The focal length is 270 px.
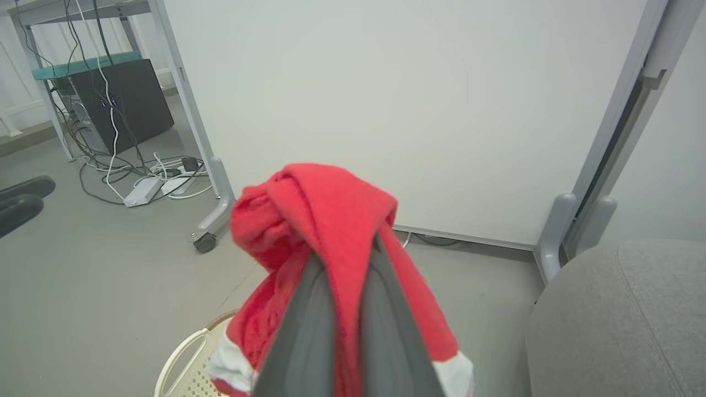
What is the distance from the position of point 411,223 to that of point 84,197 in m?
1.43

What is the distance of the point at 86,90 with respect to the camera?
1304 mm

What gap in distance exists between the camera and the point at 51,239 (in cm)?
93.6

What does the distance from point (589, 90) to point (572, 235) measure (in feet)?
1.12

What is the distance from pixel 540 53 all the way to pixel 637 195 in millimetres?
372

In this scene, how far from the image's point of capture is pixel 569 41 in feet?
1.43

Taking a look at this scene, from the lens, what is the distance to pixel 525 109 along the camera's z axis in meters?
0.51

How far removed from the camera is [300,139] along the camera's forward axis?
71.3 cm

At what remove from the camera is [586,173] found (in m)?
0.54

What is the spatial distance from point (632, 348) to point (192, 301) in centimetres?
82.0

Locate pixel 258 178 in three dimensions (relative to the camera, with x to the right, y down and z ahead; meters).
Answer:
(-0.288, -0.059, 0.839)

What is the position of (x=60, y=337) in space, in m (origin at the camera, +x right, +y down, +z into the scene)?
(-0.716, 0.345, 0.619)

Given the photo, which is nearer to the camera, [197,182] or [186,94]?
[186,94]

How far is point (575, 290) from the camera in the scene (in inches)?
13.30

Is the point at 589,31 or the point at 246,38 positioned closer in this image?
the point at 589,31

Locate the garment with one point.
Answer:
[319,204]

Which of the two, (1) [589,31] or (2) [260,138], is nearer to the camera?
(1) [589,31]

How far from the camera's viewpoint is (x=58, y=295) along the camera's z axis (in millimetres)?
722
